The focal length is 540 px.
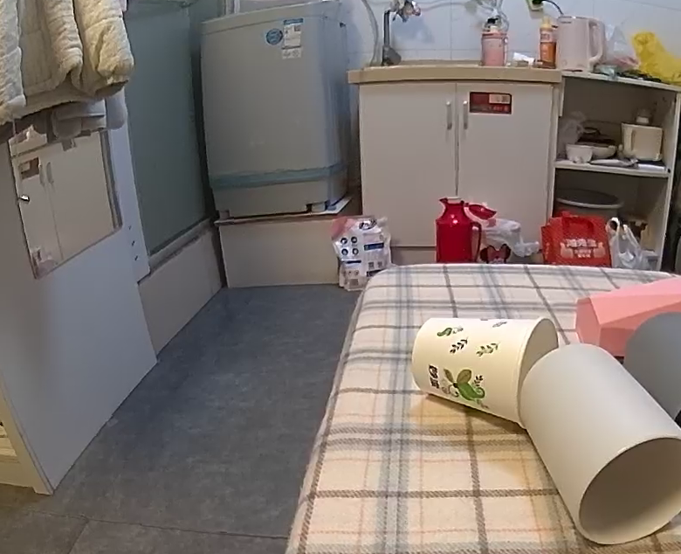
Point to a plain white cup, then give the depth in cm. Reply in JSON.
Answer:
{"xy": [612, 442], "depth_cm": 20.7}

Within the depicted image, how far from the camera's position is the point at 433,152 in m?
1.946

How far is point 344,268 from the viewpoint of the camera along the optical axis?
78.49 inches

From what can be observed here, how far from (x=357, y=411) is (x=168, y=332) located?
1535mm

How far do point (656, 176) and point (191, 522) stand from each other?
1959 millimetres

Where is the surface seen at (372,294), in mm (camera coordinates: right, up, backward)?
(33, -18, -555)

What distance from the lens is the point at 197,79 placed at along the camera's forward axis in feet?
6.504

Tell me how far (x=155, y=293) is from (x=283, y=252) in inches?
21.95

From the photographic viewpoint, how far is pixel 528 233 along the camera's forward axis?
194.9cm

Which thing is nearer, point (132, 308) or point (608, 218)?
point (132, 308)

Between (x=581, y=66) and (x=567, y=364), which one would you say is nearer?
(x=567, y=364)

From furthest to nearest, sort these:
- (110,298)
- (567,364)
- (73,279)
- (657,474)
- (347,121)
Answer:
(347,121)
(110,298)
(73,279)
(567,364)
(657,474)

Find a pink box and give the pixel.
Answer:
(638, 315)

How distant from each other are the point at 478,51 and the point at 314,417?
1.706 metres

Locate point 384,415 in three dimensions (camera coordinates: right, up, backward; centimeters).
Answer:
(2.9, -9.3, -35.2)

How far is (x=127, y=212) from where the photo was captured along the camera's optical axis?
1552 millimetres

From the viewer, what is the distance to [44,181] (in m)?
1.150

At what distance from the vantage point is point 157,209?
5.788ft

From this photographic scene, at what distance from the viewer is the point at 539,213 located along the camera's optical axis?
1922mm
